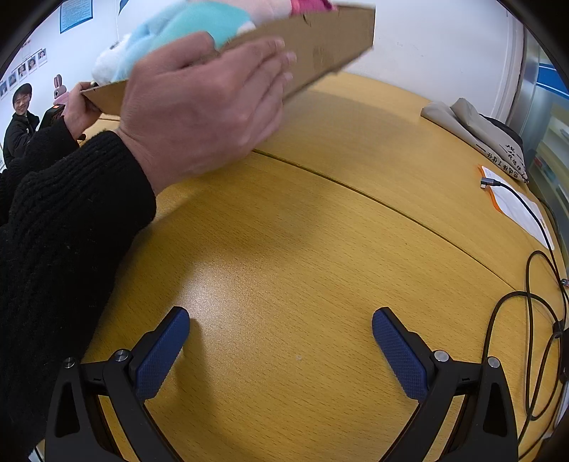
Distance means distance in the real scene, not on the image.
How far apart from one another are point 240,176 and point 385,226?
5.11 inches

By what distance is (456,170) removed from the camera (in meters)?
0.217

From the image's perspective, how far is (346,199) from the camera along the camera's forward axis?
0.169m

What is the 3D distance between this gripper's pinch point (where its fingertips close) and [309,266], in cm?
2.8

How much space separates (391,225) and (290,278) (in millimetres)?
90

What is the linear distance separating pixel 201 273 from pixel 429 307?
0.484 ft

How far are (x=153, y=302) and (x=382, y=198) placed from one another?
191 millimetres

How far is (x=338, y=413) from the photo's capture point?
8.1 cm

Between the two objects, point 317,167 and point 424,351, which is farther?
point 317,167

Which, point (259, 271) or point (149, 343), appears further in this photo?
point (259, 271)

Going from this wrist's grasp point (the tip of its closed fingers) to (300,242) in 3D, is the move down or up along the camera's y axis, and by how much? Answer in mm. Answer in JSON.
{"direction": "up", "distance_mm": 38}

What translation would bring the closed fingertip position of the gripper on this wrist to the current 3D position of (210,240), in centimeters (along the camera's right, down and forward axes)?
(-5.0, -4.0, 1.5)

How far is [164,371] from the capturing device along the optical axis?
0.071 metres

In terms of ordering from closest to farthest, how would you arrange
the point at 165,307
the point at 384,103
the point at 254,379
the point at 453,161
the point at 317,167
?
the point at 254,379 → the point at 165,307 → the point at 317,167 → the point at 453,161 → the point at 384,103

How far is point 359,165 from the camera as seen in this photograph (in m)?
0.200

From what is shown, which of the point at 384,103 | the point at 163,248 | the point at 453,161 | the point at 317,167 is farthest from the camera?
the point at 384,103

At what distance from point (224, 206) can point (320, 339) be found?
118mm

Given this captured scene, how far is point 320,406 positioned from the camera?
0.277ft

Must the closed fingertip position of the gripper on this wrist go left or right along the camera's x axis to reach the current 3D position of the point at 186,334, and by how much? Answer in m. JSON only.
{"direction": "left", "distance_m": 0.051}

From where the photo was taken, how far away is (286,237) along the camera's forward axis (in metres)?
0.145

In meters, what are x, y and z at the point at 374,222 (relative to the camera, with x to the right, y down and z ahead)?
(0.070, -0.017, 0.155)

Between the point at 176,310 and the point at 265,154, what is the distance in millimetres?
171

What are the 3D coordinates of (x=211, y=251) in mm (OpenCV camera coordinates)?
(-47, 4, 139)

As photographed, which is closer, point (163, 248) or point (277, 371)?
point (277, 371)

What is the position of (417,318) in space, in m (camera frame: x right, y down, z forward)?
(0.083, 0.045, 0.109)

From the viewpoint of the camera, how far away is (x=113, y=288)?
119 mm

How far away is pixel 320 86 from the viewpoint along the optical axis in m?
0.416
